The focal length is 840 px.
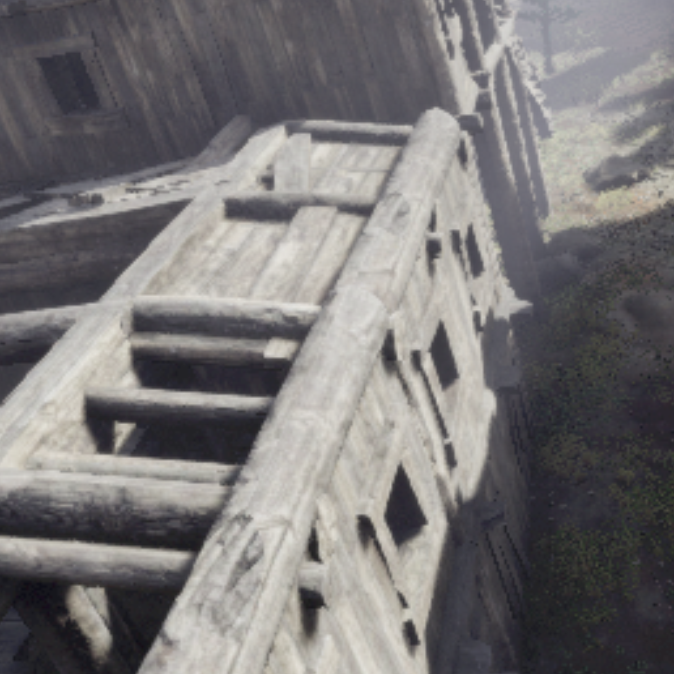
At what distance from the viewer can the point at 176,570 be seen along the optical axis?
5.26 metres

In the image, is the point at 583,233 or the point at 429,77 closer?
the point at 429,77

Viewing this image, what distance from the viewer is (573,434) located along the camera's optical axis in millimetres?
12764

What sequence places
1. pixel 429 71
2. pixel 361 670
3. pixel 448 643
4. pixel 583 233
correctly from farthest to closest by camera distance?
pixel 583 233 → pixel 429 71 → pixel 448 643 → pixel 361 670

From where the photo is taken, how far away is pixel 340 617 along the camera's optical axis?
552 cm

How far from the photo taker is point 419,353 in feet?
25.1

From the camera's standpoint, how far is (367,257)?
7381 millimetres

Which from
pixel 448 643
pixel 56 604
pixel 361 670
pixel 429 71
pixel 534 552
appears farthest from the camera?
pixel 429 71

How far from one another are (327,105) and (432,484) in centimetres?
715

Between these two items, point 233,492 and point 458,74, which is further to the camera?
point 458,74

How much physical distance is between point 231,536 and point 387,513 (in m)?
2.78

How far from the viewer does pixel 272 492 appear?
501 centimetres

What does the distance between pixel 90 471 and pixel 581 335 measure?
11.4m

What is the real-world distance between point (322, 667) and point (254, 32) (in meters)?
9.96

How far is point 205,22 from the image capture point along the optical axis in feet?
41.6

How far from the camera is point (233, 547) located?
187 inches

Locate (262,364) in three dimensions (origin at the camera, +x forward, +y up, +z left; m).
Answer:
(7.28, -0.23, 0.56)

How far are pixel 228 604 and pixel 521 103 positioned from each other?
54.0 feet

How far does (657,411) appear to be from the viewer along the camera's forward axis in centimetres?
1329

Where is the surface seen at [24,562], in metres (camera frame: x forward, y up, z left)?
(5.52, -1.37, 1.83)

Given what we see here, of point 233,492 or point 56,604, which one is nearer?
point 233,492

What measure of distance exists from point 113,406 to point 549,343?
34.9 feet

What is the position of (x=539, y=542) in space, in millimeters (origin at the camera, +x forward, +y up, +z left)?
(11114, -2799, -2809)
